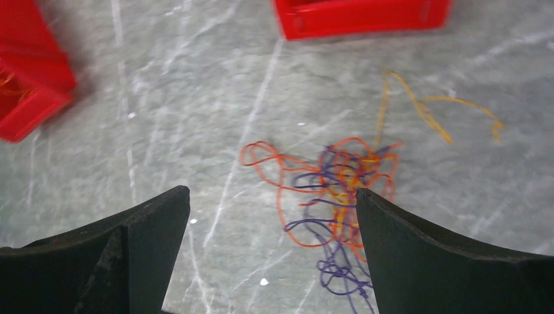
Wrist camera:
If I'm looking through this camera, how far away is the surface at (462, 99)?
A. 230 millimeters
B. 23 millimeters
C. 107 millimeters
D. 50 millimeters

A

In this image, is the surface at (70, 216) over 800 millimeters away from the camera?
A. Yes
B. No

B

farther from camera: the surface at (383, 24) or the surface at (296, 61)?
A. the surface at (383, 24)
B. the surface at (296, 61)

B

